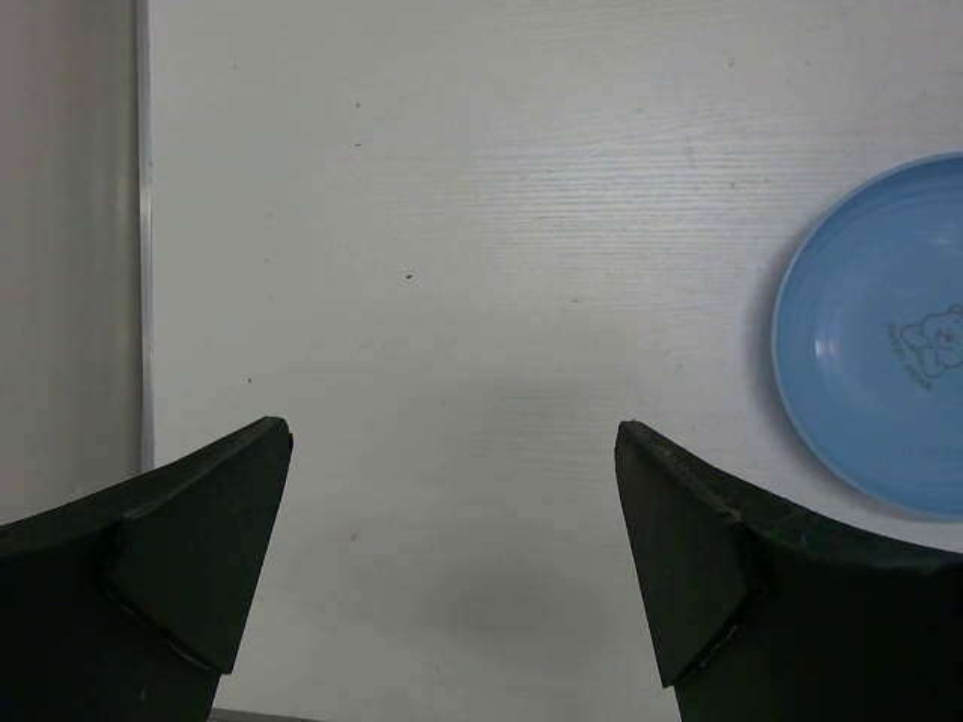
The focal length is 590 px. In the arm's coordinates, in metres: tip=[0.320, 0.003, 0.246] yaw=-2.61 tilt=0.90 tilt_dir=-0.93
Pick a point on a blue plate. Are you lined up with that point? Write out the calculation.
Blue plate: pixel (867, 319)
Spot straight below the gripper: (517, 396)
Offset right in the image ≈ 0.206 m
Offset up in the image ≈ 0.047 m
Image right, in the arm's axes = (cos(yaw), sin(yaw)) = (cos(-2.61), sin(-2.61)) = (-0.862, -0.507)
Image up, in the arm's axes = (-sin(yaw), cos(yaw)) = (0.507, -0.862)
Move = offset right × image right + offset up × image up = 0.206 × (-0.862, -0.507) + 0.047 × (0.507, -0.862) = (-0.154, -0.145) m
Goal = tip + move = (0.320, 0.003) + (-0.154, -0.145) = (0.166, -0.142) m
Length of the move = √((-0.154)² + (-0.145)²) = 0.212 m
Lined up (within 0.02 m)? 0.212 ≥ 0.02, so no
